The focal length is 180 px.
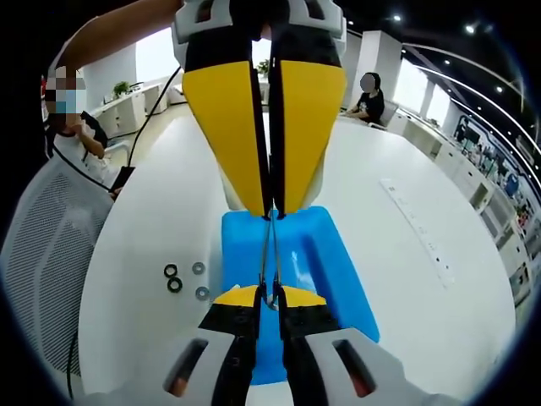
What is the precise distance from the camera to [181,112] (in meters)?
2.926

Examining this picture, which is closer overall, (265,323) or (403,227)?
(265,323)

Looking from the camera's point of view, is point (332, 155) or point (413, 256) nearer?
point (413, 256)

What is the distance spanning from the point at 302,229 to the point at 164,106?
4.393 m

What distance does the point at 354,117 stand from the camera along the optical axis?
176.1 centimetres

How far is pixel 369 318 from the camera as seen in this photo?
116 millimetres

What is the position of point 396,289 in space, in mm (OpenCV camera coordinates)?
(172, 116, 184)

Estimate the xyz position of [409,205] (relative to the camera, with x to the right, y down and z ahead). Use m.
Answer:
(0.312, -0.003, 0.320)

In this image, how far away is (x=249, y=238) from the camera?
0.214 meters

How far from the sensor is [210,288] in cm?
17.6

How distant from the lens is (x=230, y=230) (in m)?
0.186

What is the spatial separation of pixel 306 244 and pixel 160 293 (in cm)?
19.3

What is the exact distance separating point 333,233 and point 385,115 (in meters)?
2.193

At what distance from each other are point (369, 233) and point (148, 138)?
9.524ft

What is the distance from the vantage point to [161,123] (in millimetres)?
2516

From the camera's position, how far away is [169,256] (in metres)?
0.194

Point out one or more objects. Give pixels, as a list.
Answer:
- thin tweezers (265, 246)

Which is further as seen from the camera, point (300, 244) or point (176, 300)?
point (300, 244)
